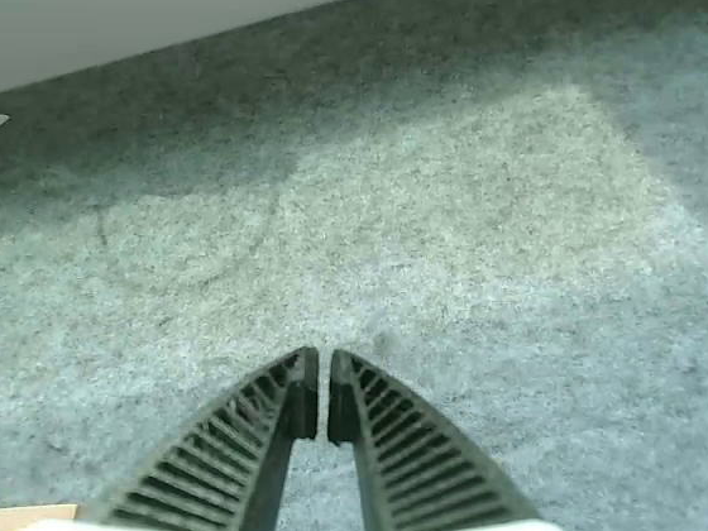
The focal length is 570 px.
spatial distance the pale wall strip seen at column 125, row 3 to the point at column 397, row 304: 10.6 in
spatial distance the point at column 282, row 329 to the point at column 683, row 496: 6.4 in
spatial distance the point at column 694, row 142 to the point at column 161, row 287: 10.4 in
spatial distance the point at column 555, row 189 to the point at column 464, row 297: 2.8 in
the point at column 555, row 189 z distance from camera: 10.6 in
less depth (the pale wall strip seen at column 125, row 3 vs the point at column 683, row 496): The point at column 683, row 496
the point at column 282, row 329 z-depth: 10.0 in
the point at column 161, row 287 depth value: 10.9 in
